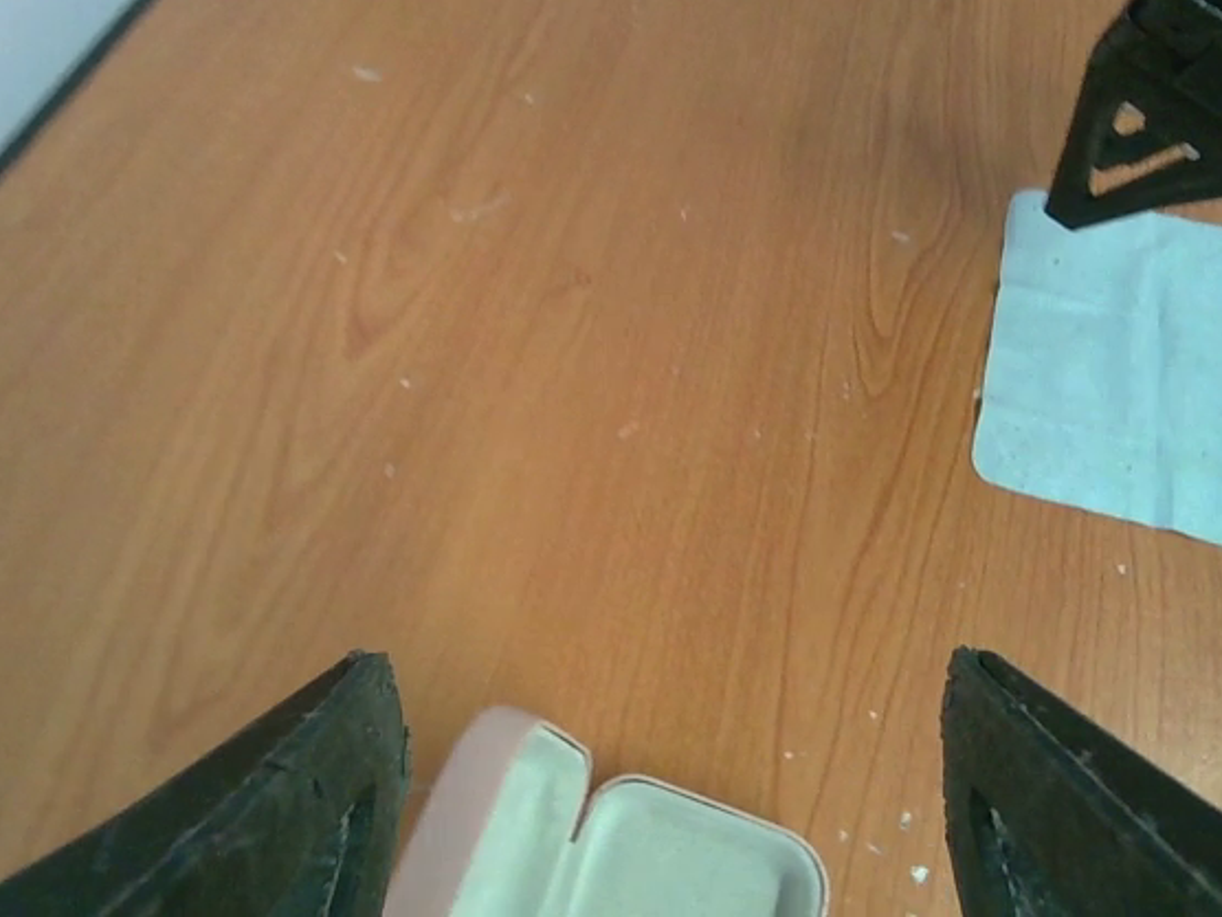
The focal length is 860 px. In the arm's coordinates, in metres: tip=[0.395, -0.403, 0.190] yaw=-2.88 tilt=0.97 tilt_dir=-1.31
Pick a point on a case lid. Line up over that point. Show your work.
Case lid: pixel (592, 863)
Spot straight below the gripper: (673, 827)
Error right in the image ≈ -0.023 m
Error up in the image ≈ -0.009 m
Image right, in the arm's axes = (cos(yaw), sin(yaw)) = (cos(-2.88), sin(-2.88)) = (-0.966, -0.259)
Image up, in the arm's axes = (-sin(yaw), cos(yaw)) = (0.259, -0.966)
Move = error right × image right + error up × image up = -0.023 × (-0.966, -0.259) + (-0.009) × (0.259, -0.966) = (0.020, 0.015) m
Goal = tip + move = (0.395, -0.403) + (0.020, 0.015) = (0.415, -0.388) m
Length of the move = √(0.020² + 0.015²) = 0.025 m
Lined up already (within 0.02 m)? 0.025 ≥ 0.02, so no
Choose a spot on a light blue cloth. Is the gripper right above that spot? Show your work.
Light blue cloth: pixel (1174, 388)
Spot straight below the gripper: (673, 827)
Error right in the image ≈ 0.186 m
Error up in the image ≈ 0.144 m
Image right, in the arm's axes = (cos(yaw), sin(yaw)) = (cos(-2.88), sin(-2.88)) = (-0.966, -0.259)
Image up, in the arm's axes = (-sin(yaw), cos(yaw)) = (0.259, -0.966)
Move = error right × image right + error up × image up = 0.186 × (-0.966, -0.259) + 0.144 × (0.259, -0.966) = (-0.142, -0.187) m
Goal = tip + move = (0.395, -0.403) + (-0.142, -0.187) = (0.253, -0.590) m
Length of the move = √((-0.142)² + (-0.187)²) = 0.235 m
Lined up (within 0.02 m)? 0.235 ≥ 0.02, so no
